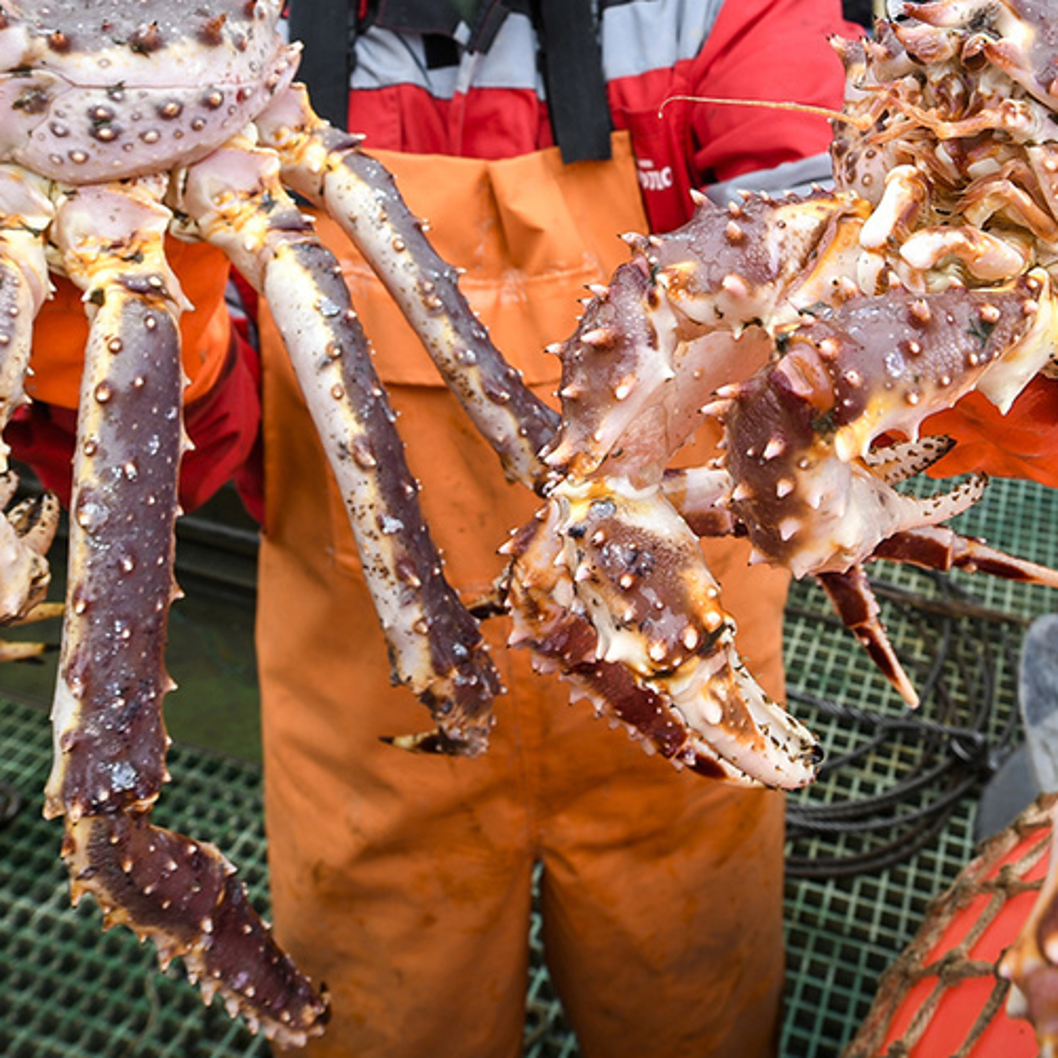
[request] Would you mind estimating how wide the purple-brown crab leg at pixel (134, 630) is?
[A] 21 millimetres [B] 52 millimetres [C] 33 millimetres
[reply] [C] 33 millimetres
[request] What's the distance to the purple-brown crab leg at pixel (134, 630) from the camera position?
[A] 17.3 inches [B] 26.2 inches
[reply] [A] 17.3 inches
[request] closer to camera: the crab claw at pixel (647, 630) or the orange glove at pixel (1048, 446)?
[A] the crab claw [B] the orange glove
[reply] [A] the crab claw
